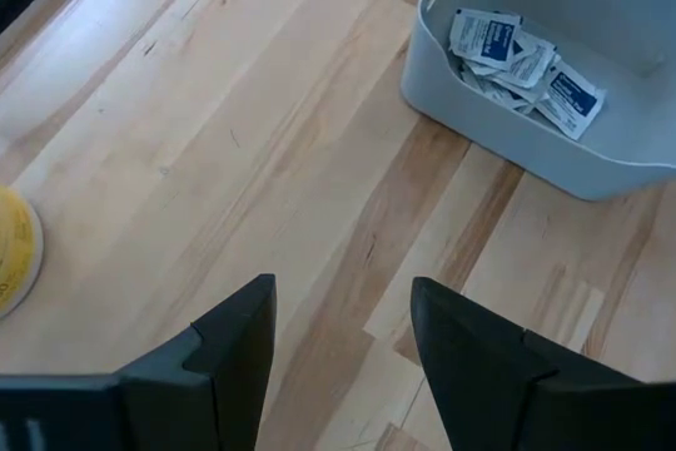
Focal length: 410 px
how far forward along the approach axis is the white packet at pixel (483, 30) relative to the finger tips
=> 27 cm
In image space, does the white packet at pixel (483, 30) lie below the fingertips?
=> No
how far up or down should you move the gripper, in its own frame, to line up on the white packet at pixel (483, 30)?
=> Up 10 cm
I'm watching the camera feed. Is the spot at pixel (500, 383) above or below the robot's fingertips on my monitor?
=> Below
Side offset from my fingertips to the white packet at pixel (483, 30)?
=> Right 13 cm
